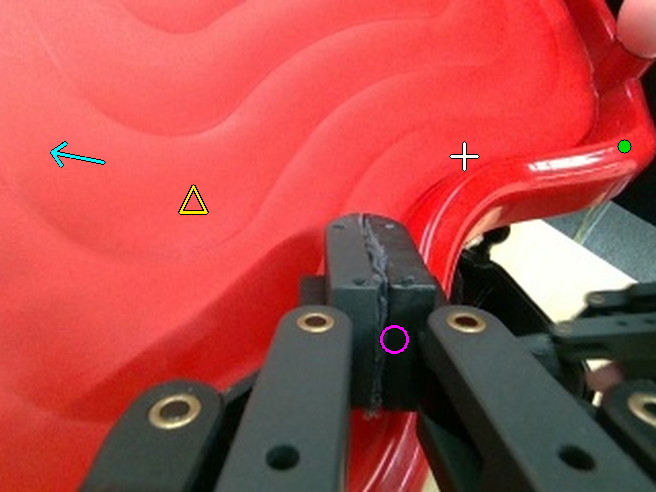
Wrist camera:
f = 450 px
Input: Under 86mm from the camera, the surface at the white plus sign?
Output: no
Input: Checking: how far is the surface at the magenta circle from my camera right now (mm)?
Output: approximately 81mm
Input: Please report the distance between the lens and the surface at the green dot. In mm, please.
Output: approximately 151mm
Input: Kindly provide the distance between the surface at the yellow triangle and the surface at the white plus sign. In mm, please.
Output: approximately 88mm
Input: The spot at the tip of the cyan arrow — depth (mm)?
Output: approximately 87mm
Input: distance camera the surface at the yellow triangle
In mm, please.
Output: approximately 101mm
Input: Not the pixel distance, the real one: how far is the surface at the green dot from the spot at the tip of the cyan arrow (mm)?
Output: approximately 168mm
